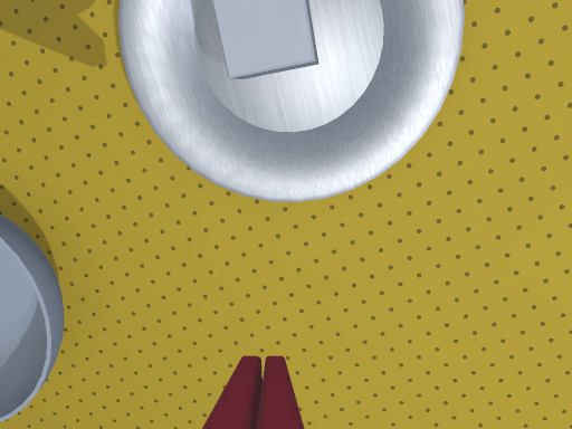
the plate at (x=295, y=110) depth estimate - 12.8 in
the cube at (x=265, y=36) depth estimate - 10.5 in
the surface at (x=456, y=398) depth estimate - 14.8 in
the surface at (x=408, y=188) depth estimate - 13.2 in
